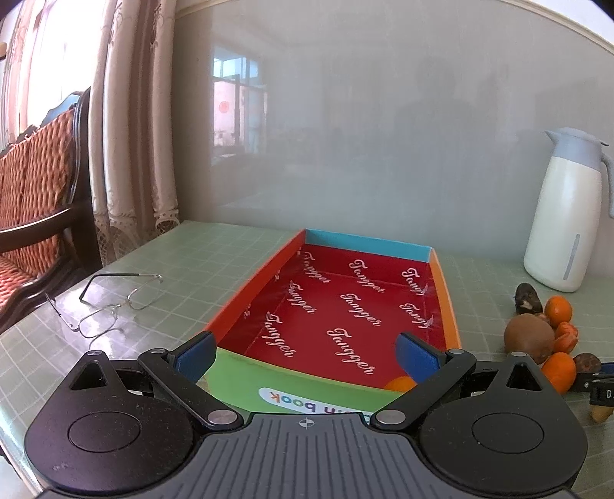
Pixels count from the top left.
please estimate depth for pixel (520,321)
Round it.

23 cm

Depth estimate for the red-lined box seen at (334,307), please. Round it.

32 cm

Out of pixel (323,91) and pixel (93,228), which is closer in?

pixel (323,91)

